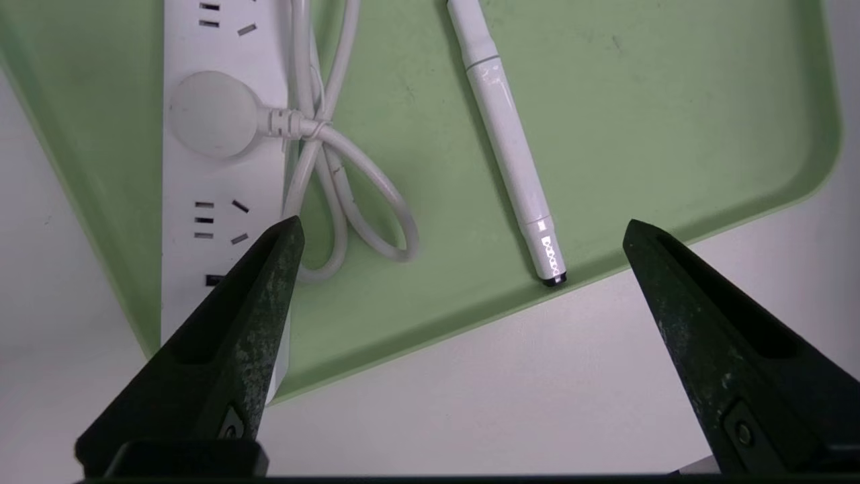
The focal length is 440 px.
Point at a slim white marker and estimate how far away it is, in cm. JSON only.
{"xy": [510, 154], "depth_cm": 21.0}
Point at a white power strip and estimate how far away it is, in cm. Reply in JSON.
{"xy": [216, 168], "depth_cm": 17.5}
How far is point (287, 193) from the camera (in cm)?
18.5
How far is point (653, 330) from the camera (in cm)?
25.2
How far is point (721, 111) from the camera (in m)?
0.237
